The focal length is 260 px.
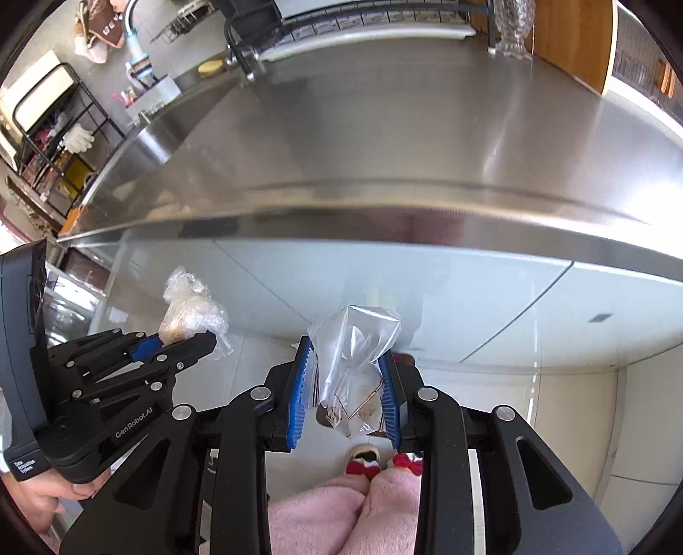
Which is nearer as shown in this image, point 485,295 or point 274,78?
point 485,295

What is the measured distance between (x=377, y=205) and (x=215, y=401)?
113.6 centimetres

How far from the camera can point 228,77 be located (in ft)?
1.524

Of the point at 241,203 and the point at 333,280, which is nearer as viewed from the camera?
the point at 241,203

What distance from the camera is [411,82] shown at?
206 mm

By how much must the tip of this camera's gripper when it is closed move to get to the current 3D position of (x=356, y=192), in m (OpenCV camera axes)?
(0.008, -0.091, 0.028)

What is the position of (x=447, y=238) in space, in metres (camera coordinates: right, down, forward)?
(0.066, -0.026, 0.153)

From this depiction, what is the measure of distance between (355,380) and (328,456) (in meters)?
0.874

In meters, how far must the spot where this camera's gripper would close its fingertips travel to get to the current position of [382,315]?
0.028

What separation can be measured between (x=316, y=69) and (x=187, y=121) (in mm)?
577

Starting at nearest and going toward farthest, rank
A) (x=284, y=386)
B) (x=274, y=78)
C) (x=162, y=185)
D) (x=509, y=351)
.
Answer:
(x=284, y=386), (x=162, y=185), (x=274, y=78), (x=509, y=351)

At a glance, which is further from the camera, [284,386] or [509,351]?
[509,351]

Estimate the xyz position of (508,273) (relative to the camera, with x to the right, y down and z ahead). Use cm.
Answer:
(15.9, -0.7, 21.4)

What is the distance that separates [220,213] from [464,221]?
0.571 ft

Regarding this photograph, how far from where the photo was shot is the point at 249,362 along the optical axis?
0.993 meters

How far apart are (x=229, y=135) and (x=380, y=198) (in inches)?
8.46

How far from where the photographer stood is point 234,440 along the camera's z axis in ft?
0.181

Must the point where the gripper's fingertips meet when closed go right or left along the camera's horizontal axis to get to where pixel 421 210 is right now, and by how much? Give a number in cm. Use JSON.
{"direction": "right", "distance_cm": 4.4}

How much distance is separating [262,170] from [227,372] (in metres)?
1.027

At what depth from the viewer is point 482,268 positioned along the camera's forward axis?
0.219 metres

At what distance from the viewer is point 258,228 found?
188mm

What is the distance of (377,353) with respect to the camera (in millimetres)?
124

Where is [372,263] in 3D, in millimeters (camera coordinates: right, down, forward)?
(31, -17, 259)

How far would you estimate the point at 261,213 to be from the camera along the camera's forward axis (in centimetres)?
17.3

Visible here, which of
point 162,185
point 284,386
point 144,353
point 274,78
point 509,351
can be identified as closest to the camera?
point 284,386

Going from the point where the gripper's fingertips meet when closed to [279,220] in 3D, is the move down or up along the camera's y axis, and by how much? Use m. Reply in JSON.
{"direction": "up", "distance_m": 0.078}

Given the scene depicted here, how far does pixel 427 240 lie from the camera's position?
0.527ft
